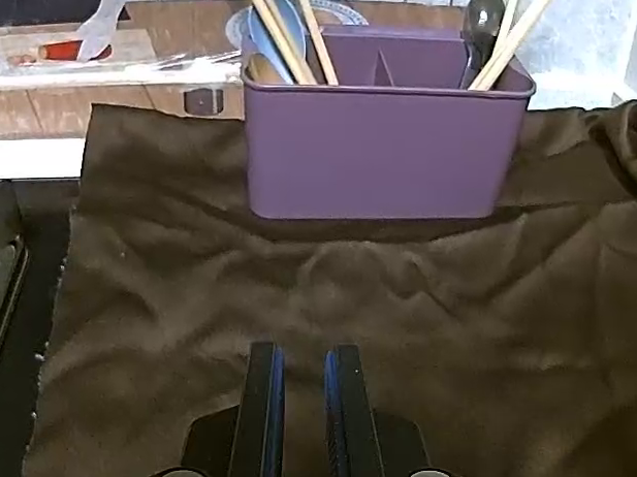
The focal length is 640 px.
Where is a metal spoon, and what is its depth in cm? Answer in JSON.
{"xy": [481, 25], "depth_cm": 43.4}
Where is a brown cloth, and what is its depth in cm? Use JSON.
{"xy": [562, 342], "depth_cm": 34.2}
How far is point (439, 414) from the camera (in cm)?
30.2
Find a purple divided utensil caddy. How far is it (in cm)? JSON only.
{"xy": [389, 141], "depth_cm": 40.1}
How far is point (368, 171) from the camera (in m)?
0.415
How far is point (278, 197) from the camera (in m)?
0.428
